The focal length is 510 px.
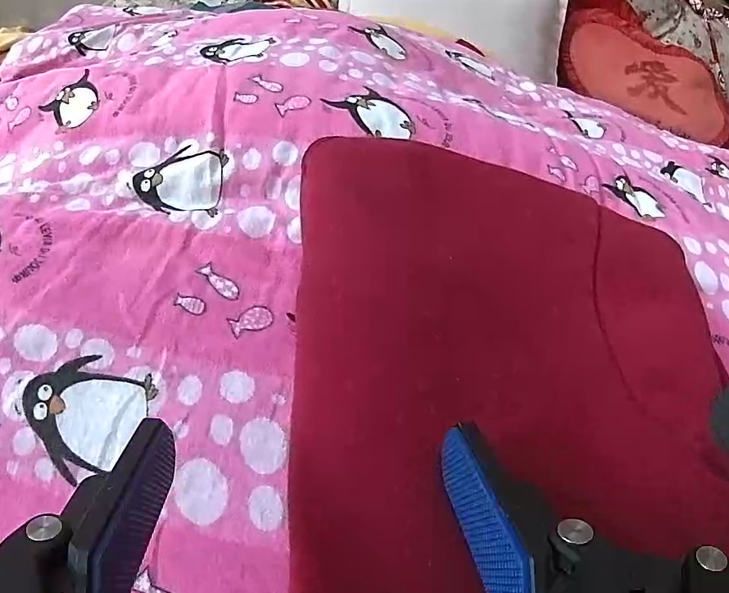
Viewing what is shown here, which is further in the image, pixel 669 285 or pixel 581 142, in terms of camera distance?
pixel 581 142

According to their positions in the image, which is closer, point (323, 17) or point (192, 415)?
point (192, 415)

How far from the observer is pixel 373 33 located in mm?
378

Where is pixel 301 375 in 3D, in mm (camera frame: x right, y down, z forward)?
(-19, 23, 149)

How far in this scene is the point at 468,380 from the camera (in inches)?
6.02

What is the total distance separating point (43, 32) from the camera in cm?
39.9

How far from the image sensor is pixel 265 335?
0.21m

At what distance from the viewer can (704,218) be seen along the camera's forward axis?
1.062 ft

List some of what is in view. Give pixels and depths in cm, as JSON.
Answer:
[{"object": "dark red fleece garment", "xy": [477, 348], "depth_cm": 16.3}, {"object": "pink penguin blanket", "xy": [27, 283], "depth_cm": 18.3}, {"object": "red heart cushion", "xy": [649, 78], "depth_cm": 75.2}]

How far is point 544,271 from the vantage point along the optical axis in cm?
19.4

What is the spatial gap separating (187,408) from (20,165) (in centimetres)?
20.6

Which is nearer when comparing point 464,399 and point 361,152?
point 464,399

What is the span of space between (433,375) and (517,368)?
1.26 inches

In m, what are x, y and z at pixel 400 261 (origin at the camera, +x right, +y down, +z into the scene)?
(0.013, -0.012, 0.177)

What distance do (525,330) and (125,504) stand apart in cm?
14.0

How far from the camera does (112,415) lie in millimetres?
164

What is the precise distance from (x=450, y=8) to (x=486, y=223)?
2.164ft

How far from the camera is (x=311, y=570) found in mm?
112
